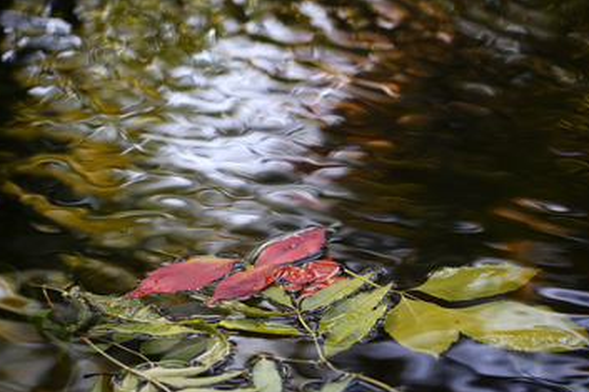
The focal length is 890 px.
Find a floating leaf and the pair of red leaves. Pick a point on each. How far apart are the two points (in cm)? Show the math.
Floating leaf: at (523, 327), depth ≈ 48.9 cm
Pair of red leaves: at (249, 277), depth ≈ 52.8 cm
Difference in the image plane ≈ 15.4 cm
Depth difference = 52.8 - 48.9 = 3.9 cm
Total distance = √(difference in the image plane² + depth difference²) = √(15.4² + 3.9²) = 15.9 cm
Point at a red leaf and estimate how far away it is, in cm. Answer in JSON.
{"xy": [184, 276], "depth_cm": 53.7}
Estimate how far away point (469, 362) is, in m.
0.47
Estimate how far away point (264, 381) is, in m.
0.45
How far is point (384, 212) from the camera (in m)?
0.60
